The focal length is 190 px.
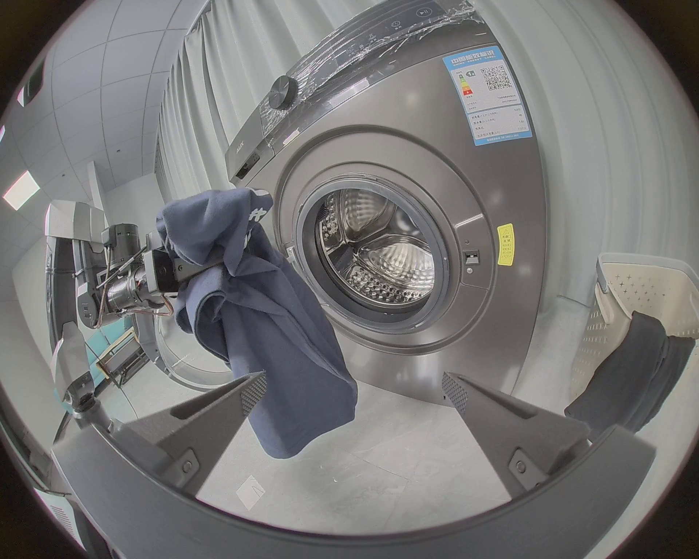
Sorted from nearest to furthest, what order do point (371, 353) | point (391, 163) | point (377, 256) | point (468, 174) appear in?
1. point (468, 174)
2. point (391, 163)
3. point (371, 353)
4. point (377, 256)

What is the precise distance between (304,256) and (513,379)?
1.707 ft

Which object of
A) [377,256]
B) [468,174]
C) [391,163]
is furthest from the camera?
[377,256]

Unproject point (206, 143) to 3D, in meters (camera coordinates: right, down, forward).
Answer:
(-0.974, -0.926, 0.913)

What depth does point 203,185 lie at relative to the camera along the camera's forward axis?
1.091m

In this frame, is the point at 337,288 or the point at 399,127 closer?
the point at 399,127

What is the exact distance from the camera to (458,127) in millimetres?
155

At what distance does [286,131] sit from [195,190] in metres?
1.487

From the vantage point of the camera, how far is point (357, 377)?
0.617 metres

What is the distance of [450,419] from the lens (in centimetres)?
40.8

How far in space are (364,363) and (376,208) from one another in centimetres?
47.6

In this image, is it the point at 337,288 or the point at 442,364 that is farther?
the point at 337,288

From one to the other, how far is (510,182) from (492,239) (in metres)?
0.073

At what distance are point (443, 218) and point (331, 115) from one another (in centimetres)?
21.4

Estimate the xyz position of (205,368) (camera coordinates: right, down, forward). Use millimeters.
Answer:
(-389, 241, 402)

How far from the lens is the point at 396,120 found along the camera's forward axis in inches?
7.25

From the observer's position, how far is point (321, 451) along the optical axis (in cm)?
44.0

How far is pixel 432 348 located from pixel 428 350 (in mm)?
12

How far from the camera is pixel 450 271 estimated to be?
261 mm

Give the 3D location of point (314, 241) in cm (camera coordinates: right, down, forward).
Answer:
(-8.6, -9.1, 44.8)

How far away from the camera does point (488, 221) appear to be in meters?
0.193

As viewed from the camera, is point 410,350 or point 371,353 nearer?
point 410,350

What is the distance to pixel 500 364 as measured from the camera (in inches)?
10.90
